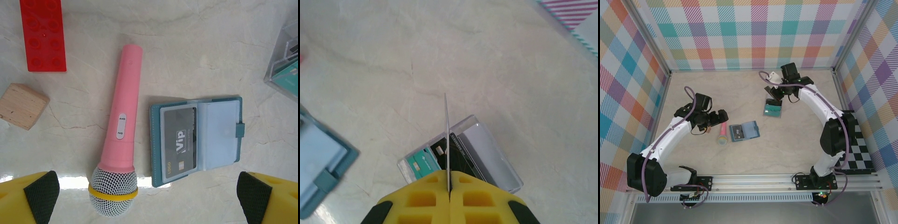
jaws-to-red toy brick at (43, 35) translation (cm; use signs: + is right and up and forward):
(-9, +6, +10)
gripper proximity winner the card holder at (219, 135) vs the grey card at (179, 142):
grey card
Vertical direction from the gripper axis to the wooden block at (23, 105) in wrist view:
up
